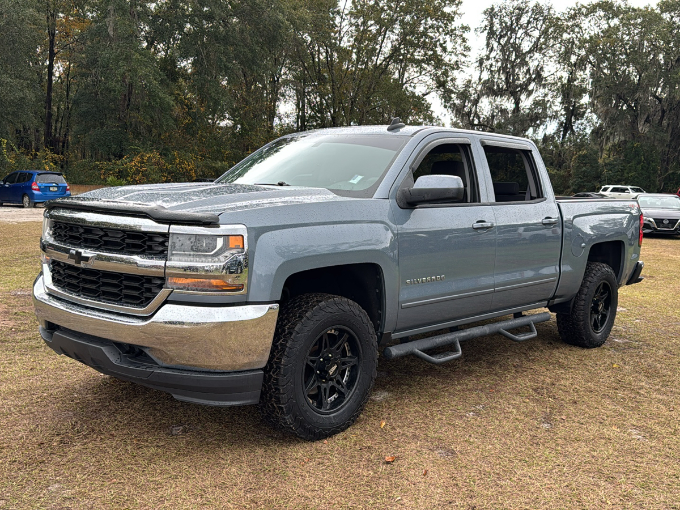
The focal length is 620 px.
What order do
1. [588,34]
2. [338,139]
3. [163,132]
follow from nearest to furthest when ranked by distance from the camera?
[338,139], [163,132], [588,34]

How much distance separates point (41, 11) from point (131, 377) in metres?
37.8

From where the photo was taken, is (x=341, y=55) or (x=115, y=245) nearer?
(x=115, y=245)

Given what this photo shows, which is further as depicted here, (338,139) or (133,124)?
(133,124)

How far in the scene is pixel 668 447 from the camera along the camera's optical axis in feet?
12.0

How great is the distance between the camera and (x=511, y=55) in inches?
1711

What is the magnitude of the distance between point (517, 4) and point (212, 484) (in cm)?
4700

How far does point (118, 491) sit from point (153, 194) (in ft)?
5.42

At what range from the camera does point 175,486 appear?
3.10 metres

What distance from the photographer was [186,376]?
321cm

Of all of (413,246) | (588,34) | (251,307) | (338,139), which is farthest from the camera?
(588,34)

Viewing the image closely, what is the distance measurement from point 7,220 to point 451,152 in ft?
56.6

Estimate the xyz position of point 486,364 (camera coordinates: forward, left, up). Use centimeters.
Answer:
(537, -128, -95)

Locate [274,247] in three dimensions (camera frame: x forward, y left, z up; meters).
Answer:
(3.32, 0.35, 0.04)

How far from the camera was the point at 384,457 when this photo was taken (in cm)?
347

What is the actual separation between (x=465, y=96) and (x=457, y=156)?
3995cm

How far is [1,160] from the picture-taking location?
100.0 feet

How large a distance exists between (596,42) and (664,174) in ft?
37.7

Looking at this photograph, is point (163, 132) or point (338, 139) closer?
point (338, 139)

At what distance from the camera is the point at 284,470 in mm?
3292

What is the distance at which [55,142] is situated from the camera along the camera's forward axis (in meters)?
43.3

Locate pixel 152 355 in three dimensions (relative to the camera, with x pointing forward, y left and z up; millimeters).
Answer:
(3256, 976, -522)

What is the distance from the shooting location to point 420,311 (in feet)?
13.8
